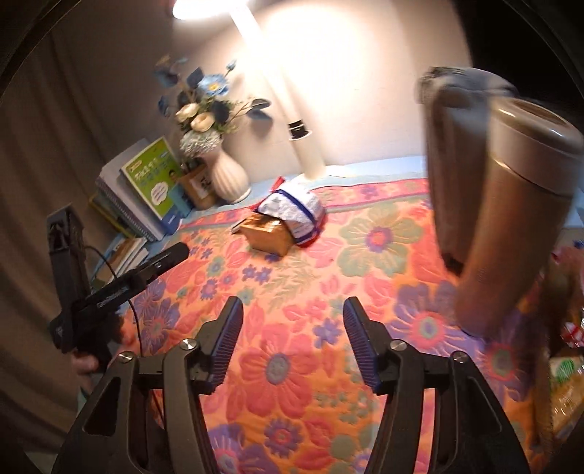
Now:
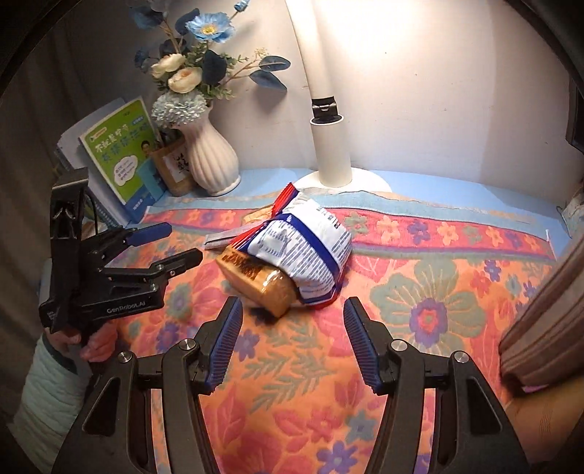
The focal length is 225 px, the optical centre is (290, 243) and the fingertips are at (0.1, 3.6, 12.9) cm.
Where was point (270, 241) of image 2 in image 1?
[270, 203]
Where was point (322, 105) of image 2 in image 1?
[295, 127]
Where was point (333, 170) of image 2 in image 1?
[311, 169]
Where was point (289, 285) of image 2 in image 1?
[285, 230]
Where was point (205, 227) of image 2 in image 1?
[229, 221]
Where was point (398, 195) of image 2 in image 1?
[355, 174]
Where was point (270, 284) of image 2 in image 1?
[274, 229]
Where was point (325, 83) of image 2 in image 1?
[294, 112]
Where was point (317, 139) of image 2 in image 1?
[296, 150]
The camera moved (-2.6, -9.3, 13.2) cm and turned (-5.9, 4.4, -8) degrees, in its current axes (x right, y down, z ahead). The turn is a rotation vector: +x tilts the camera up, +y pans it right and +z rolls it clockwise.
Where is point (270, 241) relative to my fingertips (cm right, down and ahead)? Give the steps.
Match in image 1: (270, 203)
Lens distortion: small
Corrected for the turn = (270, 203) rotated by (5.9, -4.4, 8) degrees = (259, 174)
Disparity in y = 174 - 241 = -67 px
Pixels from centre = 174 - 243 = -69 px
Depth = (focal length * move down - pixels from centre * move ahead) / disparity = (225 * (-9.3) - (-69) * 13.2) / (-67) = (-2092.5 - (-910.8)) / (-67) = -1181.7 / (-67) = 17.6 cm
Right of the camera = (x - centre x) * depth / focal length = (270 - 290) * 17.6 / 225 = -1.6 cm
Down from the camera = (y - centre y) * depth / focal length = (241 - 243) * 17.6 / 225 = -0.2 cm
Offset = (right, down, depth) - fingertips = (-1.6, -0.2, 17.6) - (0.1, 3.6, 12.9) = (-1.7, -3.8, 4.7) cm
Would the fingertips close on that exact spot? no
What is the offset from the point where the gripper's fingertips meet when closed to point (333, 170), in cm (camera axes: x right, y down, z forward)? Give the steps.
Match in image 1: (311, 169)
Lens distortion: small
Corrected for the turn = (311, 169) rotated by (5.9, -4.4, 8) degrees = (306, 146)
Disparity in x = 306 - 333 = -27 px
Pixels from centre = 306 - 290 = 16 px
Depth = (focal length * move right - pixels from centre * move ahead) / disparity = (225 * (-2.6) - 16 * 13.2) / (-27) = (-585 - 211.2) / (-27) = -796.2 / (-27) = 29.5 cm
Right of the camera ≈ 6.0 cm
Down from the camera ≈ -10.1 cm
Offset = (right, down, depth) - fingertips = (6.0, -10.1, 29.5) - (0.1, 3.6, 12.9) = (5.9, -13.7, 16.6) cm
Would the fingertips close on that exact spot? no
